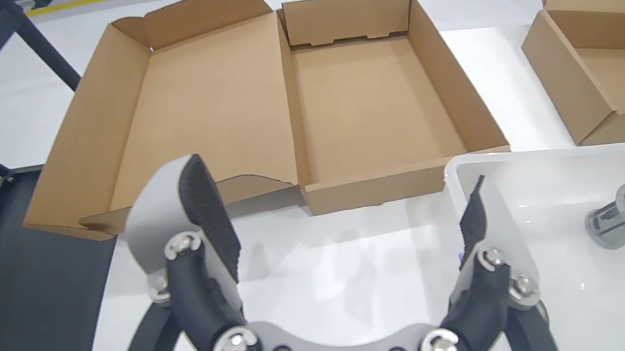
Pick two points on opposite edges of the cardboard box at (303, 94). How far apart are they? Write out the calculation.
Physical span ≈ 46.1 cm
Edges: (63, 122), (465, 76)
Apparent span = sqrt((465 - 63)^2 + (122 - 76)^2) = 405 px
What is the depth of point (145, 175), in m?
0.31
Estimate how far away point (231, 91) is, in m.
0.35
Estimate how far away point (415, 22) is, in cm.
42.9
